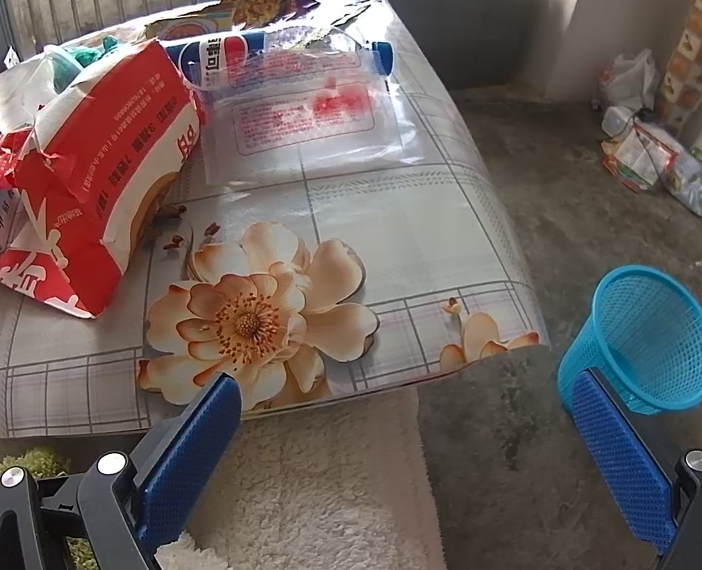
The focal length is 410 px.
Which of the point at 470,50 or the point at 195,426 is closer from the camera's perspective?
the point at 195,426

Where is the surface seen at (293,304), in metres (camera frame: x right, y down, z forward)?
(-0.028, 0.010, 0.198)

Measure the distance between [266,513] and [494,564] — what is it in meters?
0.518

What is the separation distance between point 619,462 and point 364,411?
0.453 ft

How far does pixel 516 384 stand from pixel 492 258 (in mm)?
519

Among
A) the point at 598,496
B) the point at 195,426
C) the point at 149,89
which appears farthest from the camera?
the point at 598,496

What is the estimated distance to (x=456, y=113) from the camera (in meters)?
0.334

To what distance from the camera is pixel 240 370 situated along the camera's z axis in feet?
0.588

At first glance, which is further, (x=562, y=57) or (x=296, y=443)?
(x=562, y=57)

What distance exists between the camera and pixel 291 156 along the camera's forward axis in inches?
10.10

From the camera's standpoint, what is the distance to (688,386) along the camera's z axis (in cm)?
46.0

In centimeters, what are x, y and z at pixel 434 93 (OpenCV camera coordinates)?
(7.1, -17.1, 33.1)

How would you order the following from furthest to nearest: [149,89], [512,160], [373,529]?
[512,160] → [149,89] → [373,529]

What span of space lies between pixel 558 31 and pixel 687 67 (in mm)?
502

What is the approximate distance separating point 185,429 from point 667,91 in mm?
1683

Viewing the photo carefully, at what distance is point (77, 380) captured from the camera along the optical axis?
17.0 centimetres

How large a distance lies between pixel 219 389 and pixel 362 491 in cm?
10.9

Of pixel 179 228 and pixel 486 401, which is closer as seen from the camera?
pixel 179 228

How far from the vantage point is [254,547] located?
0.504 ft

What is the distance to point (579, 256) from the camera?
818 mm

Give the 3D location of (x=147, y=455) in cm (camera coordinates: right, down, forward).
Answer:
(-4.6, 3.8, 7.7)

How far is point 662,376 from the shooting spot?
1.826 ft

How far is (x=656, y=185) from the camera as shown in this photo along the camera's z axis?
0.993m
